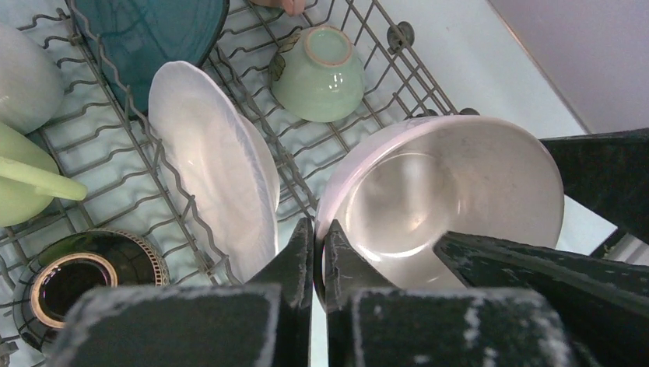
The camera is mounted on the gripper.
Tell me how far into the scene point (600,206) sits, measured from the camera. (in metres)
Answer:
0.16 metres
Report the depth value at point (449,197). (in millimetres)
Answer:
175 millimetres
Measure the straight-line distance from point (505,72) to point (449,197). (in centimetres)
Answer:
43 centimetres
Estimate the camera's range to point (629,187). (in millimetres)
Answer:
147 millimetres
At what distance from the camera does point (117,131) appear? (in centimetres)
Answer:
35 centimetres
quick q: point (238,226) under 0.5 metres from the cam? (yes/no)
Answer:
Yes
